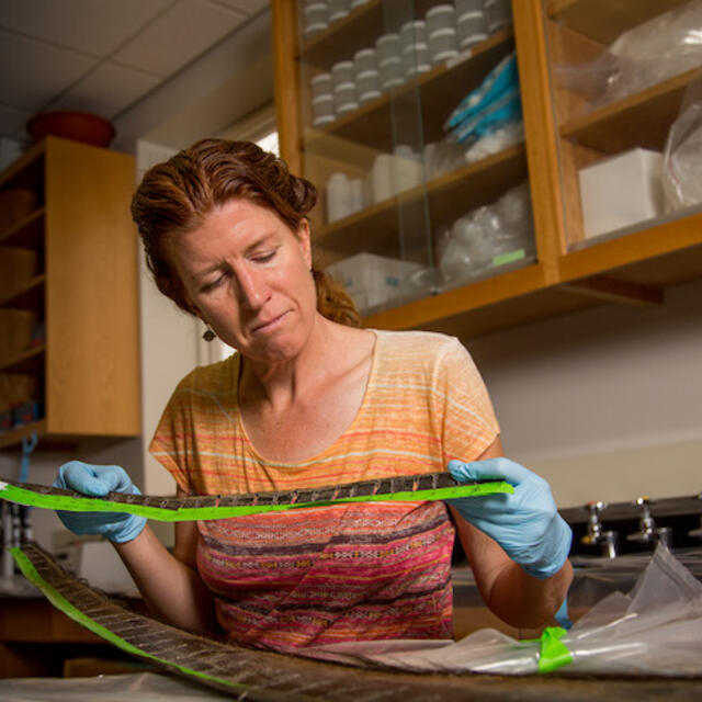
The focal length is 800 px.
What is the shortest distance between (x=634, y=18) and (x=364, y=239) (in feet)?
2.67

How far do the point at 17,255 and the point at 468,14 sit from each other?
2.40 m

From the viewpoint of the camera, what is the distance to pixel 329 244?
7.01ft

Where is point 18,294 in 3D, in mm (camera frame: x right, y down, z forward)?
(-1376, -234, 3314)

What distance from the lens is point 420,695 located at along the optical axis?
45 centimetres

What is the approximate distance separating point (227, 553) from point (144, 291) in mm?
2377

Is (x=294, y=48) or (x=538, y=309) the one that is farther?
(x=294, y=48)

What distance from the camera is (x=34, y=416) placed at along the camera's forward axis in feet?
10.4

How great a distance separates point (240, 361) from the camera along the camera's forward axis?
126cm

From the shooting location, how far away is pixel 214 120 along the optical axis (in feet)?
10.4

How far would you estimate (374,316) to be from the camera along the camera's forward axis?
6.43 ft

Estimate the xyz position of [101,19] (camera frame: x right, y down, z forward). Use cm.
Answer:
(-85, -113, 274)

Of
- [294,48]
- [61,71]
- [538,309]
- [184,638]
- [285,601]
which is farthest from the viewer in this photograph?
[61,71]

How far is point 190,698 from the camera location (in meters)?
0.56

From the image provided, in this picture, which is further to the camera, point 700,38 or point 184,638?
point 700,38

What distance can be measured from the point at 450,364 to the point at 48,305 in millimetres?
2431

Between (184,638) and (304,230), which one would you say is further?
(304,230)

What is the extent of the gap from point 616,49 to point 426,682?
143cm

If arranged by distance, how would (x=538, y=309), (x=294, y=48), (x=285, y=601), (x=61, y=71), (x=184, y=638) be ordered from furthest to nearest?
(x=61, y=71), (x=294, y=48), (x=538, y=309), (x=285, y=601), (x=184, y=638)

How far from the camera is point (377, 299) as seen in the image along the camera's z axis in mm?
1984

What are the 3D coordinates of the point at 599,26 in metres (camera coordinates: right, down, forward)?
(0.50, -0.65, 1.60)

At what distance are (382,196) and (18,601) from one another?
157cm

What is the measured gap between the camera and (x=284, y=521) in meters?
1.01
